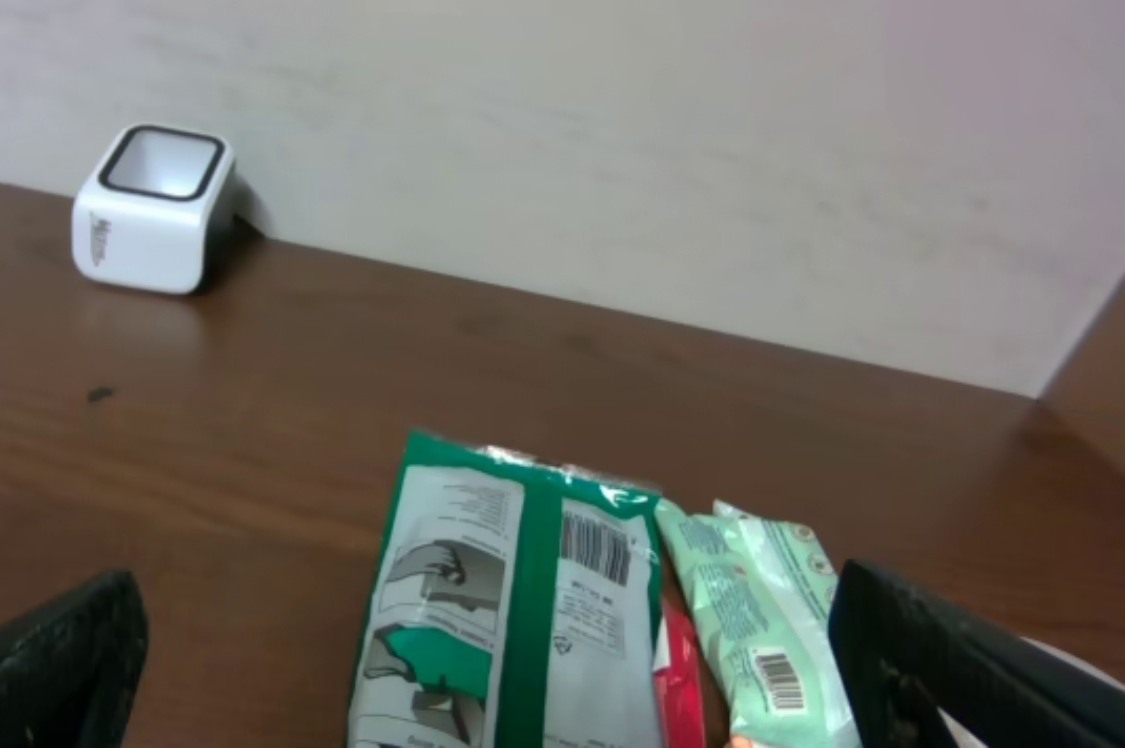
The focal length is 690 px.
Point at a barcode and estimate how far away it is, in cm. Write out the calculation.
Pixel: (596, 547)
Edge pixels: (561, 529), (627, 561)
Size in pixels = √((627 - 561)² + (561 - 529)²) = 73 px
Real size ≈ 3.5 cm
Distance from the camera = focal length × real size / size in pixels = 690 × 3.5 / 73 = 33.1 cm
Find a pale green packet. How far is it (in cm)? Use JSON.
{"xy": [755, 568], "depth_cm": 32.8}
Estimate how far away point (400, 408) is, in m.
0.43
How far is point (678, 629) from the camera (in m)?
0.29
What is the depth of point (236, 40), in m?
0.54
